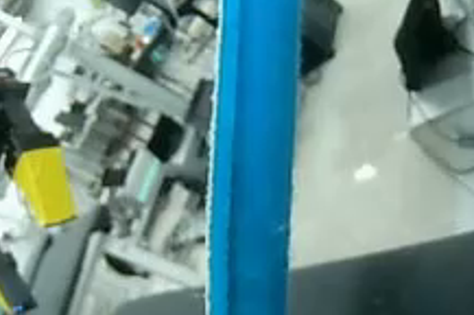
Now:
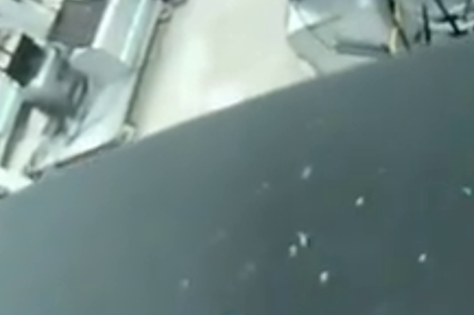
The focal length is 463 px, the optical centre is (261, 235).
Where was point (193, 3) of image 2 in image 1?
[326, 82]
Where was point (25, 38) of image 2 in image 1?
[163, 116]
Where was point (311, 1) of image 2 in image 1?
[430, 93]
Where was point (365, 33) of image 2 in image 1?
out of view
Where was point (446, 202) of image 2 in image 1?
out of view
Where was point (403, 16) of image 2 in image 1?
out of view
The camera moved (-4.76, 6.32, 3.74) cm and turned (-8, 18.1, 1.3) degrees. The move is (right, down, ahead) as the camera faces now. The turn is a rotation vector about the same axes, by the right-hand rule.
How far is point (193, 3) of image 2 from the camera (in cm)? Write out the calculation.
In image 1: (326, 82)
Lens distortion: too large to triangulate
Estimated depth ≈ 190.4 cm
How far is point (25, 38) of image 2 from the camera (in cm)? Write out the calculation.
In image 1: (163, 116)
Lens distortion: too large to triangulate
Estimated depth ≈ 201.3 cm
